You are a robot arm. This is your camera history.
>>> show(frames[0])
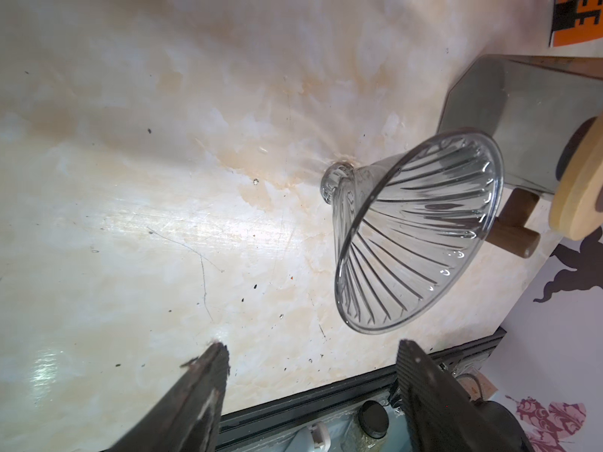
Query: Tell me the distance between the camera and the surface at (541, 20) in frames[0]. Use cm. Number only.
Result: 20.4
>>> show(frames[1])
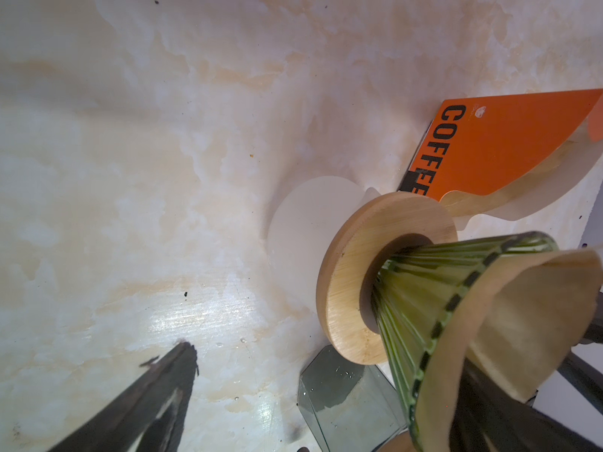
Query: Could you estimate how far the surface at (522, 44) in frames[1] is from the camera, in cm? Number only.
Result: 27.2
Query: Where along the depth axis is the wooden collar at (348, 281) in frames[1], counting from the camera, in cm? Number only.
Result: 12.9
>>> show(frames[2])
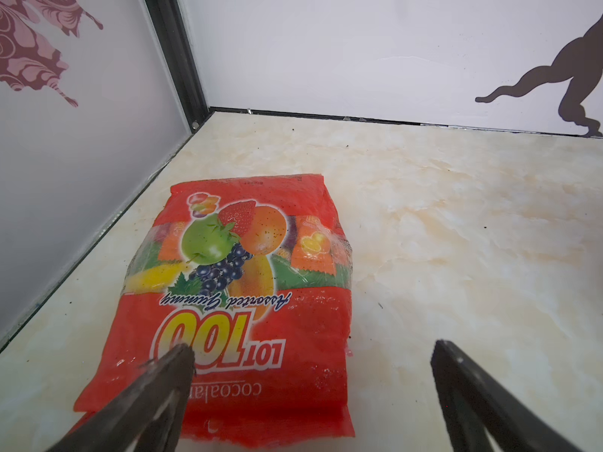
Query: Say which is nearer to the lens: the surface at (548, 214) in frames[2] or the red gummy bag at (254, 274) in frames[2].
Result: red gummy bag at (254, 274) in frames[2]
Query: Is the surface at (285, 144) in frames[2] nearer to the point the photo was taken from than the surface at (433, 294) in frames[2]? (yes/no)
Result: No
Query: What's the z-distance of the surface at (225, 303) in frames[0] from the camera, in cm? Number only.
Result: 19.8
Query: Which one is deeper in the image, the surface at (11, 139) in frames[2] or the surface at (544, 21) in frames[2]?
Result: surface at (544, 21) in frames[2]
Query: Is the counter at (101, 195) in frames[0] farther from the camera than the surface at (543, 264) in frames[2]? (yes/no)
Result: No
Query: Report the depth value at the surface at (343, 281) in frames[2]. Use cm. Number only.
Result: 16.4
